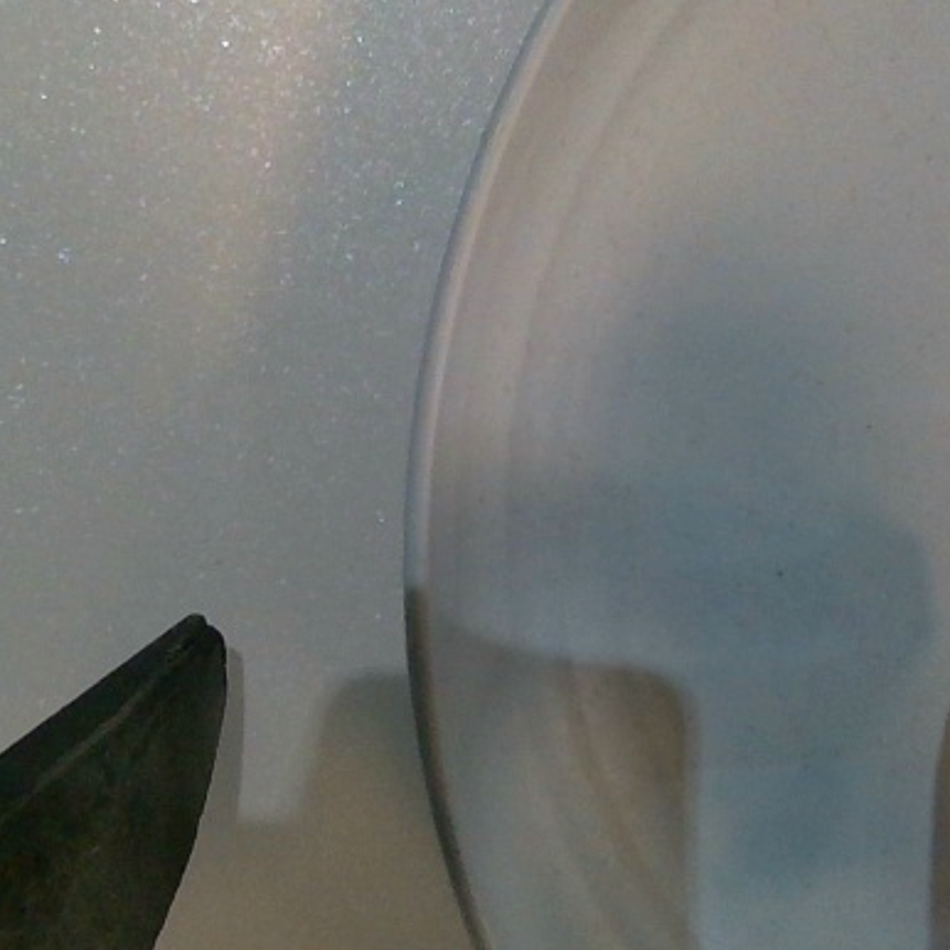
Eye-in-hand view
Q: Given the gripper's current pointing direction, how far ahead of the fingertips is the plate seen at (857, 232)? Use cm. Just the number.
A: 3.1
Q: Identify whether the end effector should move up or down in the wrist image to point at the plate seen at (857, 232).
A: up
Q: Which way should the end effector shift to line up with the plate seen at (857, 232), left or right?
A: right
